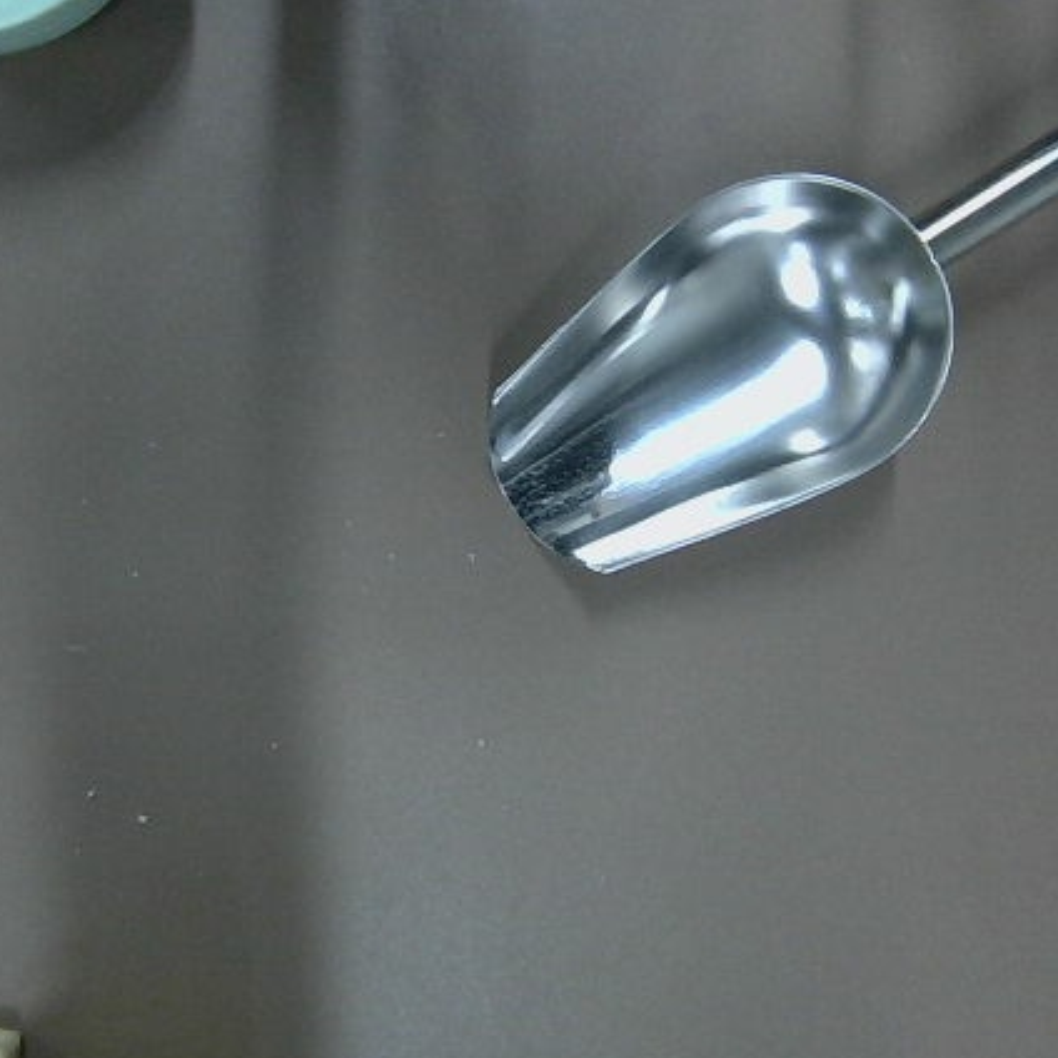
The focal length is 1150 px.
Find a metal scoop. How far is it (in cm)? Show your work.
Location: (762, 355)
Edges: (807, 175), (917, 427)
Apparent size = √((917 − 807)² + (427 − 175)²) = 275 px
True size ≈ 8.5 cm
Distance = focal length × true size / apparent size = 1150 × 8.5 / 275 = 35.5 cm
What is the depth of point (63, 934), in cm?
39.0
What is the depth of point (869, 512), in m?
0.388
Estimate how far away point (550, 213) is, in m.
0.393
